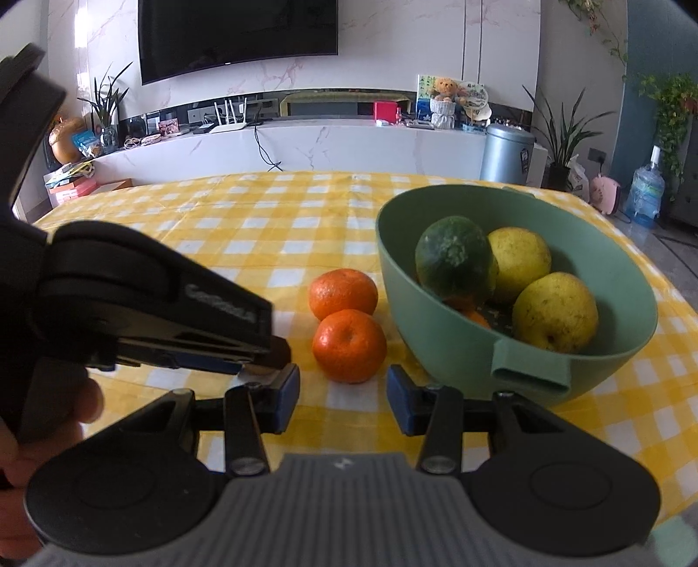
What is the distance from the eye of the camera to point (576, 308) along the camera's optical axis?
0.548ft

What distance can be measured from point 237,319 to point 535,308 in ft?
0.573

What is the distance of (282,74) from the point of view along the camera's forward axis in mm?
1548

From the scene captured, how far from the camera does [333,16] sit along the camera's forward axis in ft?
4.101

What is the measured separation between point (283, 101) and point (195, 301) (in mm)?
1976

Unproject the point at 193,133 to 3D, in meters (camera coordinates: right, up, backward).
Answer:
(-0.890, 0.938, -1.597)

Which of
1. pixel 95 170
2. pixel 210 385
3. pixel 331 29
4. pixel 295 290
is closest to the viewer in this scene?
pixel 210 385

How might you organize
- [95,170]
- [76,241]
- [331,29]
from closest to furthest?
[76,241], [331,29], [95,170]

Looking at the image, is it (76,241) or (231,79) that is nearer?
(76,241)

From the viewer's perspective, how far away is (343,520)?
1.65 inches

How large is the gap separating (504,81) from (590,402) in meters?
2.029

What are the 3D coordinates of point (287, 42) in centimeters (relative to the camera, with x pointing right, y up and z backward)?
(-30.8, 134.7, -135.2)

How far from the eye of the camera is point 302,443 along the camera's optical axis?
0.545 feet

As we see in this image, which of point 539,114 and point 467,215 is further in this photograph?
point 539,114

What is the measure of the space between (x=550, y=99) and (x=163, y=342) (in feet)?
7.608

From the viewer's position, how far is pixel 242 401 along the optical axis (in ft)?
0.279

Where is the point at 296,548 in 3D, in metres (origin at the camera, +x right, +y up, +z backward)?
(-0.007, -0.037, -0.036)

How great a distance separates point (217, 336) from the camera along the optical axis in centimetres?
9.5

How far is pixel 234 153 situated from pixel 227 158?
49mm

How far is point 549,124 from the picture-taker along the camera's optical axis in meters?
1.548

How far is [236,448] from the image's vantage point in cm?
6.2

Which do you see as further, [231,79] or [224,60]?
[231,79]

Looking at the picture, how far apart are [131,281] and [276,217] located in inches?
13.38
